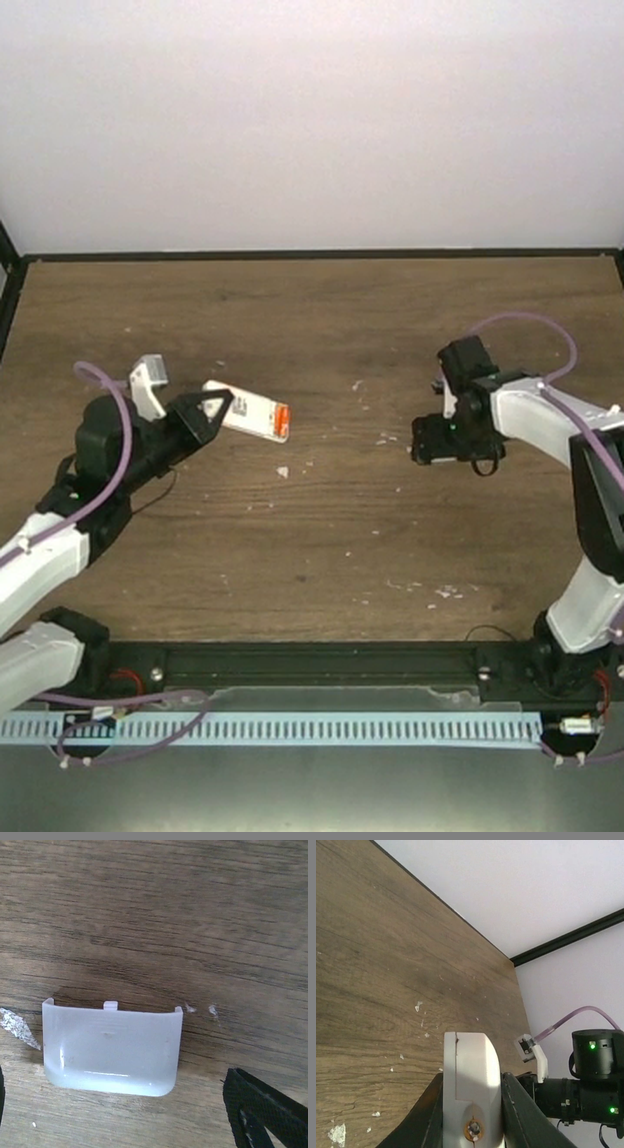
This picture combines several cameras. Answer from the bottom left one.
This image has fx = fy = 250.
Q1. Along the approach direction, how far must the gripper still advance to reach the cover at (112,1049)? (in m)
A1. Around 0.006 m.

Q2. How do I reposition the tool tip sideways and up or down so it's aimed at the cover at (112,1049)? (in m)
A2. Left 0.004 m, up 0.012 m.

